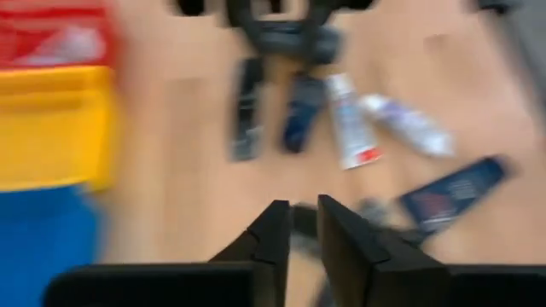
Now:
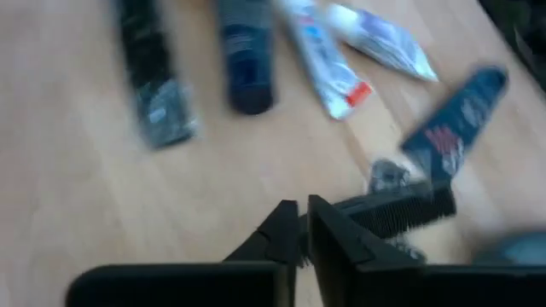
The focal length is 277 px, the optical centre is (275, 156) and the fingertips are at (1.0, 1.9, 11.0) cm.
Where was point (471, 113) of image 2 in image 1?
[466, 190]
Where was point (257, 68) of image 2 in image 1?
[299, 128]
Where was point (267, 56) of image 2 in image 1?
[307, 122]
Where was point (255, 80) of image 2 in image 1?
[295, 134]
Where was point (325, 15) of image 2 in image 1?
[361, 99]
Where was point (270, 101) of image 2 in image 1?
[298, 149]
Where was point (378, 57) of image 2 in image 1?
[392, 134]
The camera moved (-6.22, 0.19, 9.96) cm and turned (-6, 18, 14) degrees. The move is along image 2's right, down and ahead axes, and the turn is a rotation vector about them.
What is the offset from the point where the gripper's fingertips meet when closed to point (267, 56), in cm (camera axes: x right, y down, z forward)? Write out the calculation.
Same point in image 1: (307, 122)
Lens distortion: small
Without the rotation = (307, 122) rotated by (6, -18, -14) degrees = (206, 95)
Shift in x = 206 - 267 = -61 px
Pixels from centre = 206 - 275 = -69 px
Depth = (focal length * move right - pixels from centre * move ahead) / shift = (277 * (-6.22) - (-69) * 9.96) / (-61) = (-1722.94 - (-687.24)) / (-61) = -1035.7 / (-61) = 17.0 cm
Right of the camera = (x - centre x) * depth / focal length = (267 - 275) * 17.0 / 277 = -0.5 cm
Down from the camera = (y - centre y) * depth / focal length = (56 - 156) * 17.0 / 277 = -6.1 cm
Offset = (right, down, depth) - fingertips = (-0.5, -6.1, 17.0) - (1.0, 1.9, 11.0) = (-1.5, -8.0, 6.0) cm
Between the fingers? no
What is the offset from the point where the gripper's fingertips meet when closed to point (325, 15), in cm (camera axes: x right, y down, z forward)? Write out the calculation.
Same point in image 1: (361, 99)
Lens distortion: small
Without the rotation = (361, 99) rotated by (6, -18, -14) degrees = (254, 62)
Shift in x = 254 - 325 = -71 px
Pixels from centre = 254 - 275 = -21 px
Depth = (focal length * move right - pixels from centre * move ahead) / shift = (277 * (-6.22) - (-21) * 9.96) / (-71) = (-1722.94 - (-209.16)) / (-71) = -1513.78 / (-71) = 21.3 cm
Right of the camera = (x - centre x) * depth / focal length = (325 - 275) * 21.3 / 277 = 3.8 cm
Down from the camera = (y - centre y) * depth / focal length = (15 - 156) * 21.3 / 277 = -10.8 cm
Offset = (right, down, depth) - fingertips = (3.8, -10.8, 21.3) - (1.0, 1.9, 11.0) = (2.8, -12.7, 10.3) cm
Between the fingers? no
